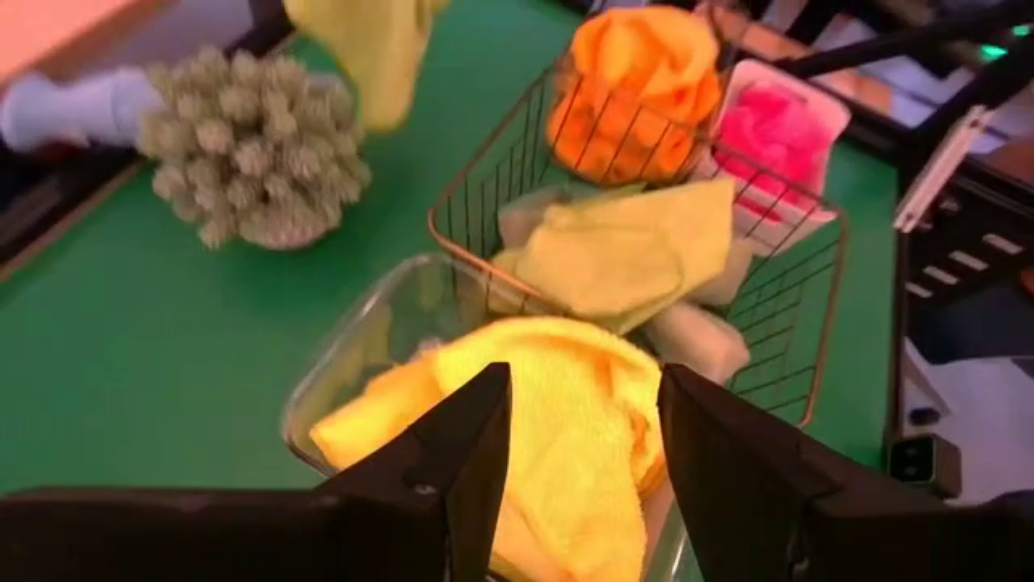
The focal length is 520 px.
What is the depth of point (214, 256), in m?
0.431
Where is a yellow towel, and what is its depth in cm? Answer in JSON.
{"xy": [587, 458], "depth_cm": 29.4}
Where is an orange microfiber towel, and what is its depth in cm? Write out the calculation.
Location: (640, 91)
Edge pixels: (560, 77), (709, 112)
Apparent size = √((709 − 560)² + (112 − 77)²) = 153 px
Physical size ≈ 15.4 cm
Distance = focal length × physical size / apparent size = 520 × 15.4 / 153 = 52.3 cm
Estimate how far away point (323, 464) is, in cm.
30.7
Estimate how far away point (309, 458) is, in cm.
29.7
